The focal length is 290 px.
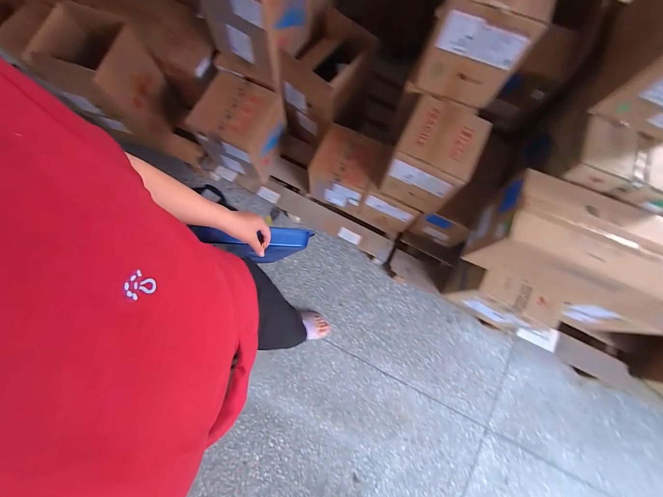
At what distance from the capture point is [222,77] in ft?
3.264

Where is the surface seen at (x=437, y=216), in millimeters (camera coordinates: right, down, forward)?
(359, -111, 999)

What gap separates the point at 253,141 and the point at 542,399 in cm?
147.0

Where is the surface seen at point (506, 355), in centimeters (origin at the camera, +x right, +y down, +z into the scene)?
(71.3, 43.4, 120.7)

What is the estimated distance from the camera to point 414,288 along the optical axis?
4.181 feet

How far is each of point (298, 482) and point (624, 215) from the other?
1295mm

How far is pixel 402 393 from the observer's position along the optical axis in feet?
3.854

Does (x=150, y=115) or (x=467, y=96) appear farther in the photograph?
(x=150, y=115)

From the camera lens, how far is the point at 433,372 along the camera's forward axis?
3.924 feet

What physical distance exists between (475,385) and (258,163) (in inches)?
47.19

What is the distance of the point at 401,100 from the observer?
2.805 ft

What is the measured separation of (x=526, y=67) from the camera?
32.60 inches

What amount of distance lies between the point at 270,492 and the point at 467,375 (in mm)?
865

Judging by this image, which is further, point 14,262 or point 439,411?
point 439,411

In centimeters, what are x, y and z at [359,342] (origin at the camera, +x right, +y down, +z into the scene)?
(11.7, 38.5, 121.3)

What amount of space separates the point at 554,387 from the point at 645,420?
324 mm

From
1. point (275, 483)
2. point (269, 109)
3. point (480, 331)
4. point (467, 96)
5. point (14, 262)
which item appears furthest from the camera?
point (480, 331)

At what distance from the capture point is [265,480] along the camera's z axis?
108.8 centimetres

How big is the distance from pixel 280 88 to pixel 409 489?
1.517m

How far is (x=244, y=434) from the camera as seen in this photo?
112.7 centimetres

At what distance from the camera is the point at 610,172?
2.157ft

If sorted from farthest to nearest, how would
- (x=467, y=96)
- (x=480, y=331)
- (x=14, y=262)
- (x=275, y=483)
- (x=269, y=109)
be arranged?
(x=480, y=331) → (x=275, y=483) → (x=269, y=109) → (x=467, y=96) → (x=14, y=262)

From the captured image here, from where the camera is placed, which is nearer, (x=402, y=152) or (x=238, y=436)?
(x=402, y=152)
